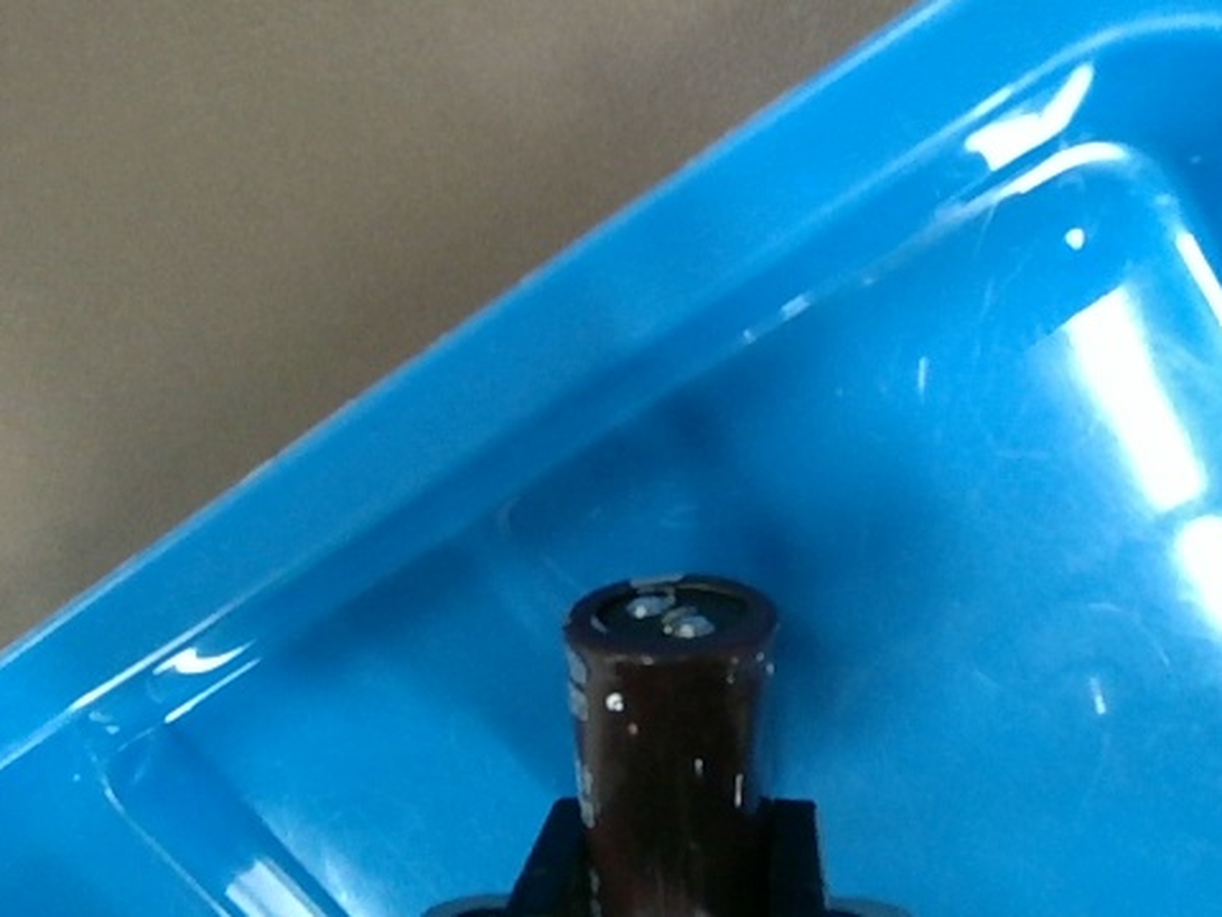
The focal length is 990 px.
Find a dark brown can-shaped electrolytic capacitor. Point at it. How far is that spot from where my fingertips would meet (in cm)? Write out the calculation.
Where the fingertips would meet: pixel (682, 893), depth ≈ 16.4 cm
Dark brown can-shaped electrolytic capacitor: pixel (670, 655), depth ≈ 12.2 cm
Ahead = object depth - fingertip depth = 12.2 - 16.4 = -4.2 cm
Right of the fingertips ≈ 0.1 cm
Down from the fingertips ≈ -4.5 cm
Total distance = sqrt(ahead^2 + right^2 + down^2) = sqrt((-4.2)^2 + 0.1^2 + (-4.5)^2) = 6.2 cm
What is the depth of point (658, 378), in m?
0.147
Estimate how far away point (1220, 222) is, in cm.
13.0
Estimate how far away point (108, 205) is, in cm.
14.9
